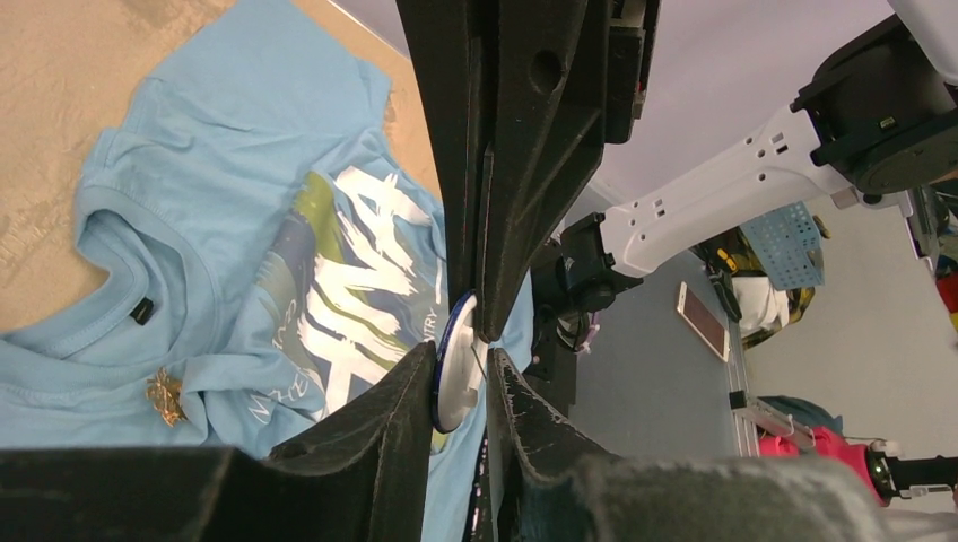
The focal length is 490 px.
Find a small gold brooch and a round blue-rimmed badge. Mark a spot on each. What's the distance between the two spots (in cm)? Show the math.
Small gold brooch: at (166, 398), depth ≈ 30.7 cm
Round blue-rimmed badge: at (458, 363), depth ≈ 13.5 cm
Gap in the image plane ≈ 20.3 cm
Depth gap = 30.7 − 13.5 = 17.2 cm
Total distance = √(gap in the image plane² + depth gap²) = √(20.3² + 17.2²) = 26.6 cm
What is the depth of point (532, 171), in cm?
12.9
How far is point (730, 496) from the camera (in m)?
0.031
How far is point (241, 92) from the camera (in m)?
0.445
